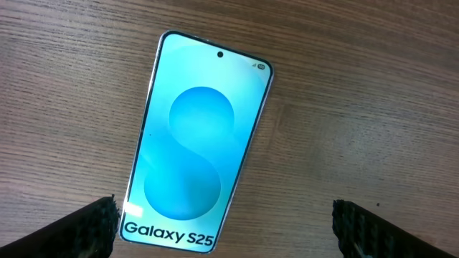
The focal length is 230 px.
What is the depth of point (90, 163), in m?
0.153
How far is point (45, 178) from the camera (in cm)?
15.2
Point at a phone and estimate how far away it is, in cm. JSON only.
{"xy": [211, 79], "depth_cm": 14.2}
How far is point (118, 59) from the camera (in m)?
0.140
